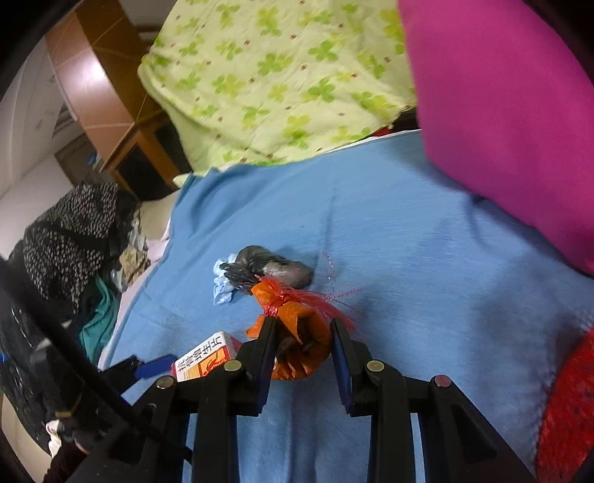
> Which is farther out, pixel (248,324) or pixel (327,419)?
Options: pixel (248,324) | pixel (327,419)
pixel (248,324)
> Which is more close to camera, pixel (260,418) or pixel (363,224)?
Options: pixel (260,418) | pixel (363,224)
pixel (260,418)
> Camera distance of pixel (413,119)?
Options: 0.31 metres | 0.52 metres
0.52 metres
> From this vantage point, how far off is pixel (283,201)?
Options: 0.88 metres | 3.53 metres | 1.77 metres | 0.44 metres
0.44 metres
